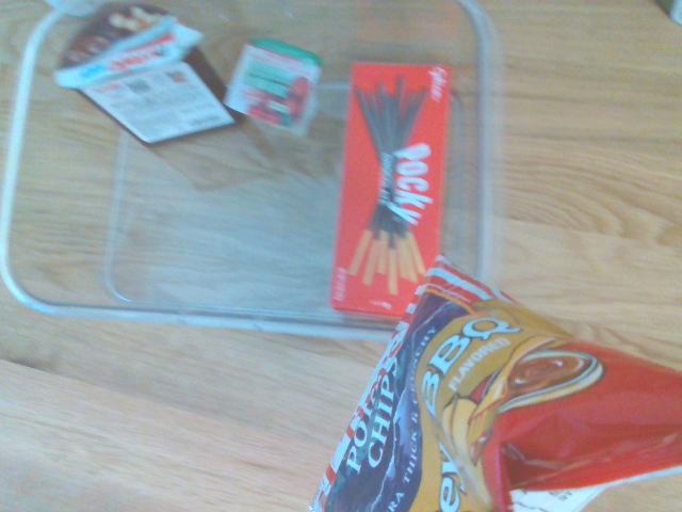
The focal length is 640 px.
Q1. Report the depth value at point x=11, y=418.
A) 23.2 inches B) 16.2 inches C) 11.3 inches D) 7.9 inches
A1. B) 16.2 inches

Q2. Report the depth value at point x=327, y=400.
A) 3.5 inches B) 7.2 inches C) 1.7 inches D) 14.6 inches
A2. D) 14.6 inches

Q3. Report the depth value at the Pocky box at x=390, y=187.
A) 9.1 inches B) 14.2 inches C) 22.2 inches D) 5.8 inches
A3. B) 14.2 inches

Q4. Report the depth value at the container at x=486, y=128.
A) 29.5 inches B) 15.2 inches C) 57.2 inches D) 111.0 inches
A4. B) 15.2 inches

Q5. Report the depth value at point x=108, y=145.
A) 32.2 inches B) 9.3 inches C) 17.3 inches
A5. C) 17.3 inches

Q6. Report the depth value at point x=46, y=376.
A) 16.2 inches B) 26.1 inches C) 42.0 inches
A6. A) 16.2 inches

